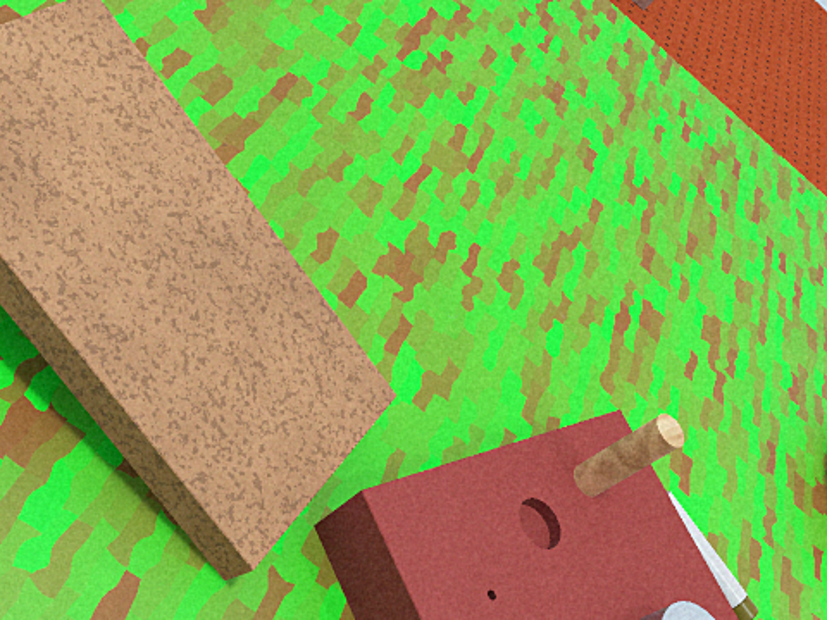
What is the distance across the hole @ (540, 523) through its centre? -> 1 inch
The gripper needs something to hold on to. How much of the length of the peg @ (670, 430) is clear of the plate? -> 2 inches
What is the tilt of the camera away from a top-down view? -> 50 degrees
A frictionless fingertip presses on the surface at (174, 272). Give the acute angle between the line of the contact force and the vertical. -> 11 degrees
